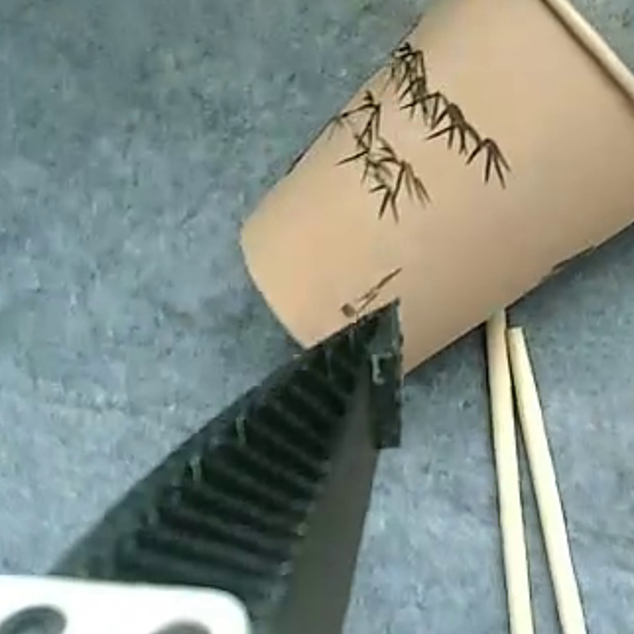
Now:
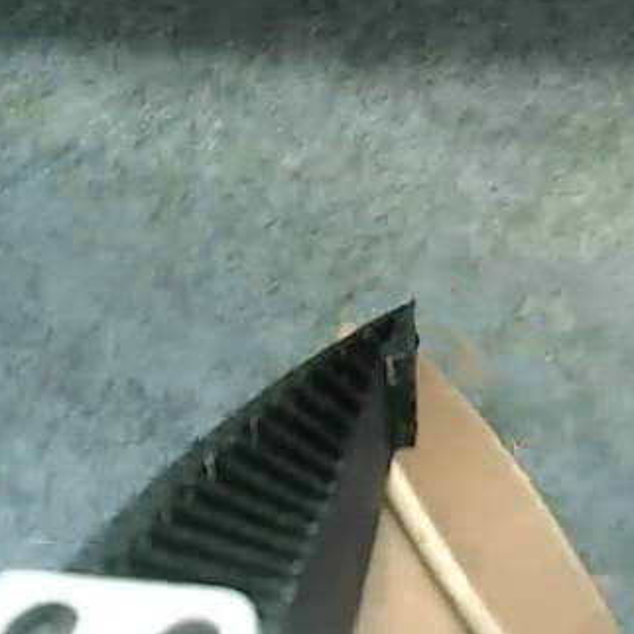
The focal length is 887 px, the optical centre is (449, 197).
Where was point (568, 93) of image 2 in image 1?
out of view
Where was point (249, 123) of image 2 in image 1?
out of view
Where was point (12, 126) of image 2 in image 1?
out of view
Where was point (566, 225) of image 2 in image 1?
out of view
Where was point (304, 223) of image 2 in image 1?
out of view
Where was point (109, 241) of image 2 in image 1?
out of view
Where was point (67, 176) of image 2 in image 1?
out of view
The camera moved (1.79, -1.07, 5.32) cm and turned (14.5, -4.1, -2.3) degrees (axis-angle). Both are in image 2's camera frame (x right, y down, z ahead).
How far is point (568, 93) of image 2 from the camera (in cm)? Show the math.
Same point in image 1: out of view, so can't triangulate
Estimated depth ≈ 20.0 cm
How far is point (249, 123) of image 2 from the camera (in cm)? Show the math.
Same point in image 1: out of view, so can't triangulate
Estimated depth ≈ 21.5 cm
